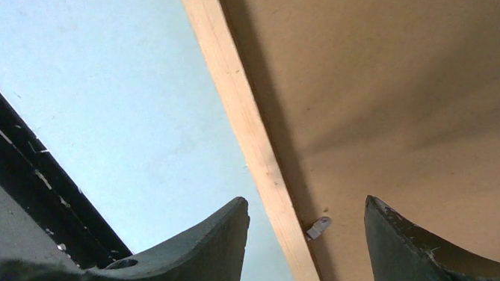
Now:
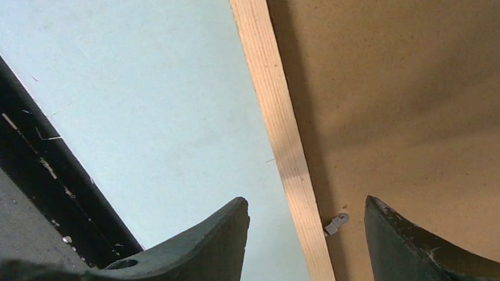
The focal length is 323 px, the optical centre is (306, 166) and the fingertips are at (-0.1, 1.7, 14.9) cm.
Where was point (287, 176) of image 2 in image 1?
[261, 181]
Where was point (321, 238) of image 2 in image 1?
[302, 243]
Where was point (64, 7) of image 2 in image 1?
[39, 26]
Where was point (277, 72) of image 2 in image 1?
[239, 77]
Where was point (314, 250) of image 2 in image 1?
[296, 255]
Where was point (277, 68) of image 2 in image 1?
[239, 74]
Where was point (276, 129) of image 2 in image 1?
[245, 135]
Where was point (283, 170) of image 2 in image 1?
[256, 175]
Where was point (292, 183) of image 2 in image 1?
[267, 188]
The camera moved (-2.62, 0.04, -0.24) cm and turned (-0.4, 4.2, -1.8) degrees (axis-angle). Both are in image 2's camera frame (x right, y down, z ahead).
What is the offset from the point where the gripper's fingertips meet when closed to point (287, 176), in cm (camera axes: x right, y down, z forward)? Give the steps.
In image 1: (261, 181)
Lens distortion: small
With the camera's turn undone = (261, 181) rotated by (0.4, -4.2, 1.8) degrees = (236, 177)
Disparity in x = 236 − 287 = -51 px
Pixels from centre = 236 − 306 = -70 px
Depth = (focal length × move right − pixels from centre × move ahead) ÷ disparity = (323 × (-2.62) − (-70) × (-0.24)) ÷ (-51) = (-846.26 − 16.8) ÷ (-51) = -863.06 ÷ (-51) = 16.9 cm
Right of the camera = (x − centre x) × depth ÷ focal length = (287 − 306) × 16.9 ÷ 323 = -1.0 cm
Down from the camera = (y − centre y) × depth ÷ focal length = (176 − 166) × 16.9 ÷ 323 = 0.5 cm
Offset = (right, down, depth) − fingertips = (-1.0, 0.5, 16.9) − (-0.1, 1.7, 14.9) = (-0.9, -1.2, 2.0) cm
Would closing now pinch that exact spot? no
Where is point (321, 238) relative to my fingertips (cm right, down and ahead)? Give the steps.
In image 1: (302, 243)
Lens distortion: small
With the camera's turn undone = (302, 243) rotated by (0.4, -4.2, 1.8) degrees = (276, 240)
Disparity in x = 276 − 321 = -45 px
Pixels from centre = 276 − 306 = -30 px
Depth = (focal length × move right − pixels from centre × move ahead) ÷ disparity = (323 × (-2.62) − (-30) × (-0.24)) ÷ (-45) = (-846.26 − 7.2) ÷ (-45) = -853.46 ÷ (-45) = 19.0 cm
Right of the camera = (x − centre x) × depth ÷ focal length = (321 − 306) × 19.0 ÷ 323 = 0.9 cm
Down from the camera = (y − centre y) × depth ÷ focal length = (238 − 166) × 19.0 ÷ 323 = 4.2 cm
Offset = (right, down, depth) − fingertips = (0.9, 4.2, 19.0) − (-0.1, 1.7, 14.9) = (1.0, 2.5, 4.1) cm
Would closing now pinch that exact spot? no
